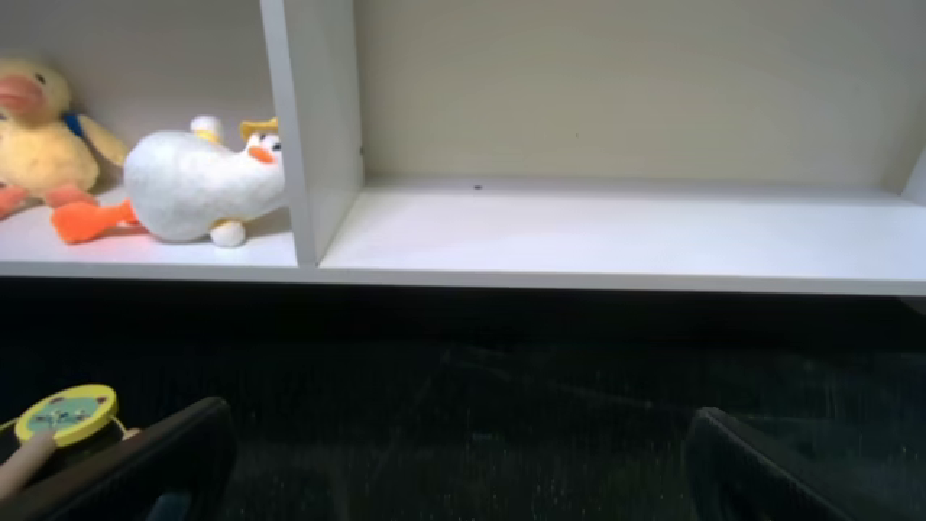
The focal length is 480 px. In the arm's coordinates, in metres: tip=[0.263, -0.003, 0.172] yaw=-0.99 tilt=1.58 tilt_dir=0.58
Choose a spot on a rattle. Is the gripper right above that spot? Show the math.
Rattle: at (65, 414)
Spot straight below the gripper: below the image
Gap right in the image ≈ -0.257 m
Gap up in the image ≈ 0.144 m
Image right, in the arm's axes = (cos(yaw), sin(yaw)) = (cos(-0.99), sin(-0.99)) = (0.549, -0.836)
Image up, in the arm's axes = (-sin(yaw), cos(yaw)) = (0.836, 0.549)
Move = gap right × image right + gap up × image up = -0.257 × (0.549, -0.836) + 0.144 × (0.836, 0.549) = (-0.021, 0.294) m
Target = tip + move = (0.263, -0.003) + (-0.021, 0.294) = (0.242, 0.291) m
Distance to move = √((-0.021)² + 0.294²) = 0.295 m
Lined up (within 0.02 m)? 0.295 ≥ 0.02, so no
